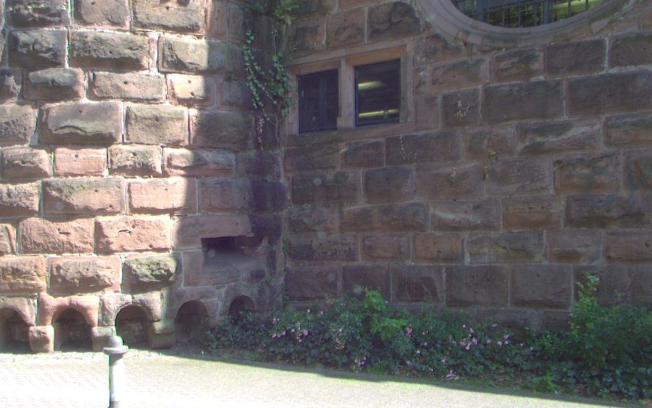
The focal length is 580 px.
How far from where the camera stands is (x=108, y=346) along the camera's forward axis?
21.7ft

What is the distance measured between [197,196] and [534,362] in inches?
167

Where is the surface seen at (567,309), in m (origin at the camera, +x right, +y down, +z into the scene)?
(2.60, 1.11, 6.56)

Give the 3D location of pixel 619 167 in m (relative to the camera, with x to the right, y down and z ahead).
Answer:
(3.03, -0.35, 6.45)

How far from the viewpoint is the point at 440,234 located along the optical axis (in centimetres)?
720

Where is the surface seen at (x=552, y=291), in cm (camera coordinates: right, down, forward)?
(246, 93, 659)

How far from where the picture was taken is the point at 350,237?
7697 millimetres

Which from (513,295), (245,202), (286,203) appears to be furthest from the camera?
(286,203)

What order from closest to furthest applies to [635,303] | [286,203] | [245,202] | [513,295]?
[635,303] < [513,295] < [245,202] < [286,203]

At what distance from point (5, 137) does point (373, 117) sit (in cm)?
453

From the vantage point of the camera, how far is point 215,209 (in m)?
7.27

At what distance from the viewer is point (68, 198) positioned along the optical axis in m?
6.46

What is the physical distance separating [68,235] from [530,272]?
5.26 m

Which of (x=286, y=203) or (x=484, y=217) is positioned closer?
(x=484, y=217)

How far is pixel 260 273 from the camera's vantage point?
7719 mm

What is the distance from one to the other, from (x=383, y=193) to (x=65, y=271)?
12.9 feet

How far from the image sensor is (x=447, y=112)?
7.18 meters

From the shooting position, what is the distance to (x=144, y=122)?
686 centimetres

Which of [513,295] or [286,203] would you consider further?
[286,203]

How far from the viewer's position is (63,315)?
684 cm

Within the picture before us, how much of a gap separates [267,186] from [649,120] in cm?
435

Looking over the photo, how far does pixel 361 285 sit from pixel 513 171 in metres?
2.22

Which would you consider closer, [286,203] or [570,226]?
[570,226]
